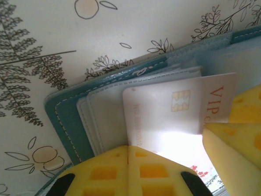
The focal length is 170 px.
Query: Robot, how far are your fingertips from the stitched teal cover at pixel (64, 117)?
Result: 4.2 centimetres
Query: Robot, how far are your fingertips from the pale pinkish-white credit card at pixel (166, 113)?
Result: 3.2 centimetres
